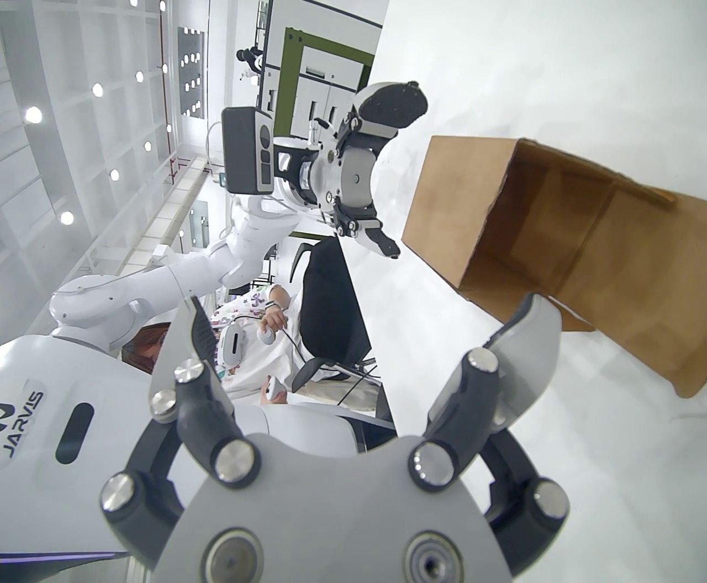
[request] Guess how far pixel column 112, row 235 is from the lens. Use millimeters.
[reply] 5027 millimeters
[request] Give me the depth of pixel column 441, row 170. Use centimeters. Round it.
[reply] 17 centimeters
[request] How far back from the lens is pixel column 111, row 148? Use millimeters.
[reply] 4717 millimeters
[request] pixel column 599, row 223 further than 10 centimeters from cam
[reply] yes
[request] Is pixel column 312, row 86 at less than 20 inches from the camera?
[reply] no
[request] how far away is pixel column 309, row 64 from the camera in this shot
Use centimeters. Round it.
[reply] 138 centimeters
